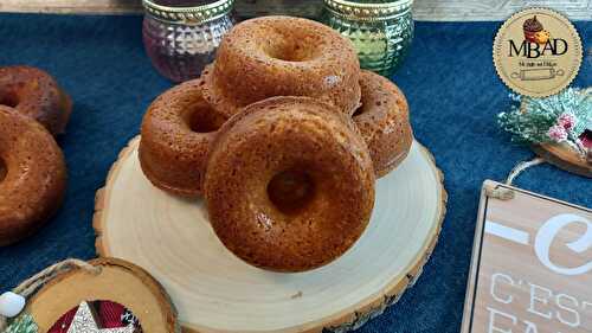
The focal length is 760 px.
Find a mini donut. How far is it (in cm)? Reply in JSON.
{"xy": [289, 184], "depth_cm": 35.2}
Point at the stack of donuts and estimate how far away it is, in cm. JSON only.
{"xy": [280, 142], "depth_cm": 32.9}
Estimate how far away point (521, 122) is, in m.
0.50
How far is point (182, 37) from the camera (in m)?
0.52
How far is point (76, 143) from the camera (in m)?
0.52
